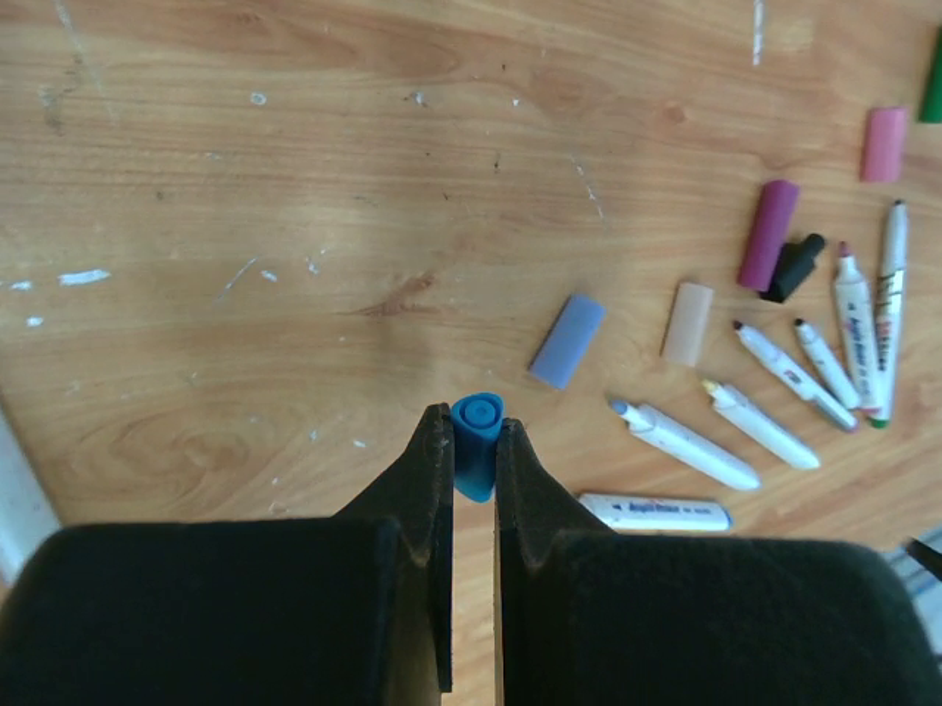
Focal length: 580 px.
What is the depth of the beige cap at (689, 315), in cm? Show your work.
Real span: about 2.9 cm
Edge pixels: (678, 361), (697, 284)
Apparent span = sqrt((697 - 678)^2 + (361 - 284)^2) = 79 px
Distance from the camera = focal length * real span / apparent span = 580 * 2.9 / 79 = 21.3 cm
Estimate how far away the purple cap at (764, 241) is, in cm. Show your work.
Real span: about 4.1 cm
Edge pixels: (751, 287), (784, 180)
Apparent span = sqrt((784 - 751)^2 + (287 - 180)^2) = 112 px
Distance from the camera = focal length * real span / apparent span = 580 * 4.1 / 112 = 21.2 cm
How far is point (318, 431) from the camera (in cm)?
15.9
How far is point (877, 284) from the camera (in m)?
0.289
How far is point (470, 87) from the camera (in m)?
0.153
